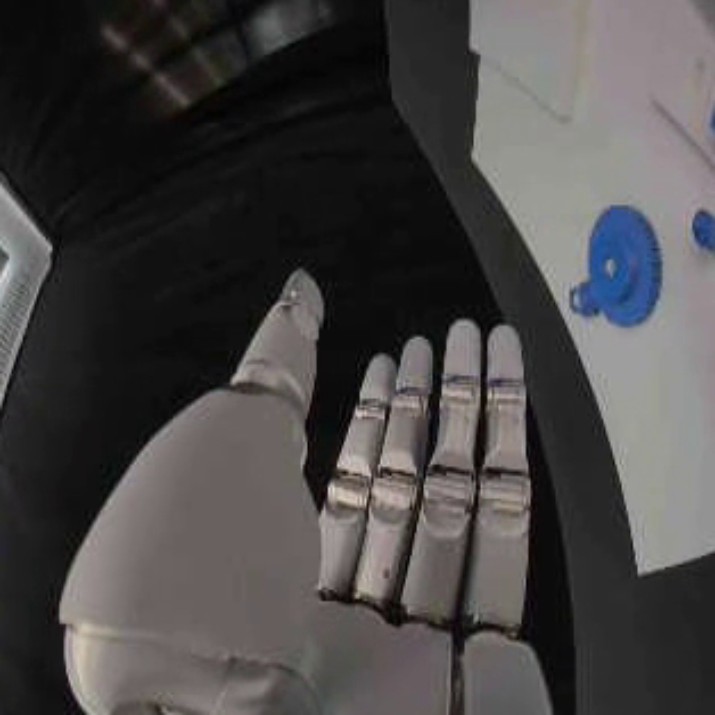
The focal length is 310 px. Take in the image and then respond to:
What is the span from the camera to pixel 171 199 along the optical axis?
106.7 cm

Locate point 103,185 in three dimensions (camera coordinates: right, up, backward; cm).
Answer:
(-117.7, 74.7, -111.1)

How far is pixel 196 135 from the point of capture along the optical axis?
108.4cm

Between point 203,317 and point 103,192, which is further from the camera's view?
point 103,192

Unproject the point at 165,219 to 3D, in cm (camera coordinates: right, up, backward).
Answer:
(-71.7, 46.2, -101.7)

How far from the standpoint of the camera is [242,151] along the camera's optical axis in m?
1.086

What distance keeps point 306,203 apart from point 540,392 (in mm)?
797

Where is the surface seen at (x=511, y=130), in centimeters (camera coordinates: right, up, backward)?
(15.6, 17.8, -26.6)

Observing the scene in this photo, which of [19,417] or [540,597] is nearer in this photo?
[540,597]

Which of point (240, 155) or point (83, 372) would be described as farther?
point (240, 155)

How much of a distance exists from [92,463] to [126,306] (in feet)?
1.505

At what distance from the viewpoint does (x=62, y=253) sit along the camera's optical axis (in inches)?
46.95

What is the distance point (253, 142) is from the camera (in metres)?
1.096

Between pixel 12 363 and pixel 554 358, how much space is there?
2040 mm

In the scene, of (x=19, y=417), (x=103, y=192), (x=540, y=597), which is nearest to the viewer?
(x=540, y=597)

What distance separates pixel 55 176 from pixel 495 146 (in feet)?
6.147

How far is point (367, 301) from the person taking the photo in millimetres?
730

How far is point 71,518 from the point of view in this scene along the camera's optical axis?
0.598 metres

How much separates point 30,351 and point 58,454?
0.669 metres

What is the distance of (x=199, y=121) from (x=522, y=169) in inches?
50.61

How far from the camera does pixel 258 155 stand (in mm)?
1050

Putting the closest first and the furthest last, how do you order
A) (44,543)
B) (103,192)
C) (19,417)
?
(44,543)
(19,417)
(103,192)

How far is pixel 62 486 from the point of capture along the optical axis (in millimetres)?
643
